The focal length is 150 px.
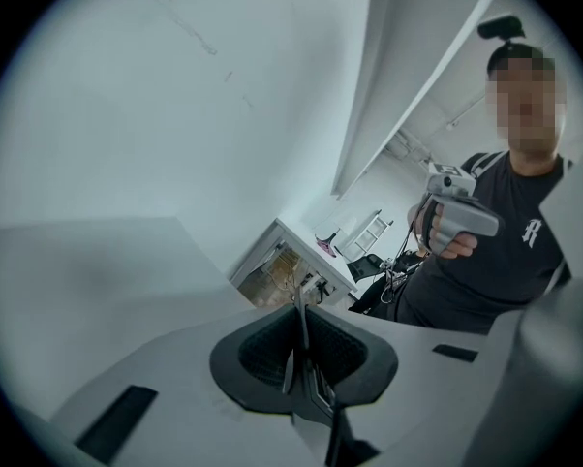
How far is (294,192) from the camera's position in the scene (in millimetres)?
673

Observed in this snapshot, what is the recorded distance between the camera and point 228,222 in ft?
1.275

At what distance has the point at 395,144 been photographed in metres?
2.070

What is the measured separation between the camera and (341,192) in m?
2.067

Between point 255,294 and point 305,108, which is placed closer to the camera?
point 305,108

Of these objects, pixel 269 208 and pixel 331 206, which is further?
pixel 331 206

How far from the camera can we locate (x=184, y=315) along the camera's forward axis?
0.390ft

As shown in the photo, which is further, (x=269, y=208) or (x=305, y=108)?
(x=269, y=208)

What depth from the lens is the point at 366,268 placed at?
1937 mm

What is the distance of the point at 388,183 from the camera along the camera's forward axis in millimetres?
2478

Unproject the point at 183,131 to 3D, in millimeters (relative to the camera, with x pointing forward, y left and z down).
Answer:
(134, 132, -125)

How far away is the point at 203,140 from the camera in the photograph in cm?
16.6

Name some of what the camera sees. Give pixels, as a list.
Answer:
- calculator (302,322)

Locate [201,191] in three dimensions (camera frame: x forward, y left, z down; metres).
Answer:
(0.234, 0.160, -0.075)

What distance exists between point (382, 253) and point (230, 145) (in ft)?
9.818

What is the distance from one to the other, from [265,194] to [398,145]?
9.584ft

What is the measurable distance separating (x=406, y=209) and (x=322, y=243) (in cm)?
253.8

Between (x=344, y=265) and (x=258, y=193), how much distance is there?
2.722 feet
